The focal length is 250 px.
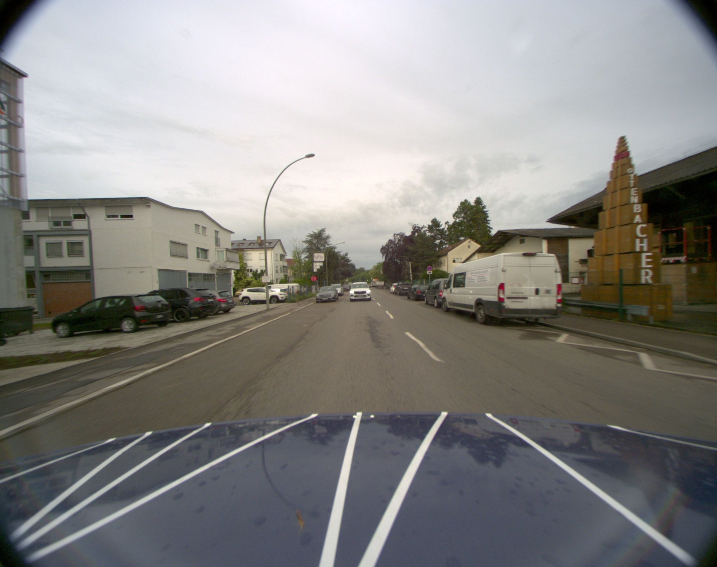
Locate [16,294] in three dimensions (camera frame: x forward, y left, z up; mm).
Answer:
(11932, 16278, -403)

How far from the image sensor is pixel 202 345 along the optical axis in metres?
7.46

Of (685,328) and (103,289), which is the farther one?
(103,289)

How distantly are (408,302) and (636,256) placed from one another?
12.3 m

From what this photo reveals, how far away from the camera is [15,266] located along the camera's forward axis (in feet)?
39.2

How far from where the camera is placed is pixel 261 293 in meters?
23.0

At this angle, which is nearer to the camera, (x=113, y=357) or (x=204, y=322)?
(x=113, y=357)

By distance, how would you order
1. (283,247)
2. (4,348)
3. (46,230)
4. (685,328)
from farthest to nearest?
(283,247), (46,230), (4,348), (685,328)

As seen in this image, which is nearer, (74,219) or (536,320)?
(536,320)

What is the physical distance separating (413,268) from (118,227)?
49.7m

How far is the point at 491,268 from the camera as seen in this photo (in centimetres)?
865

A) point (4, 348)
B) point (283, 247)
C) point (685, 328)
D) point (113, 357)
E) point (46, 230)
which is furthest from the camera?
point (283, 247)

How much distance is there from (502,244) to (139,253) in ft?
123

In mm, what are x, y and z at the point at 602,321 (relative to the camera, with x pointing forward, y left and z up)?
(8830, -8526, -1211)

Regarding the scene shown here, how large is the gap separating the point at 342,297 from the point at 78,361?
24543mm

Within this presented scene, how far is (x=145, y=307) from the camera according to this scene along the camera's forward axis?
989 cm

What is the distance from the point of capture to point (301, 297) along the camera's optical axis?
26007 millimetres

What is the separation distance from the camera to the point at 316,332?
8.81m

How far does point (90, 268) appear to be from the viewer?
70.9 ft

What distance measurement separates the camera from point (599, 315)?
9489 millimetres

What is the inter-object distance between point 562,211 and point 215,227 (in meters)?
35.1

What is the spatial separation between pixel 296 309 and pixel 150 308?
8.45m

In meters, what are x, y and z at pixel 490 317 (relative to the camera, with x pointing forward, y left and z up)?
(8.76, -4.55, -1.08)
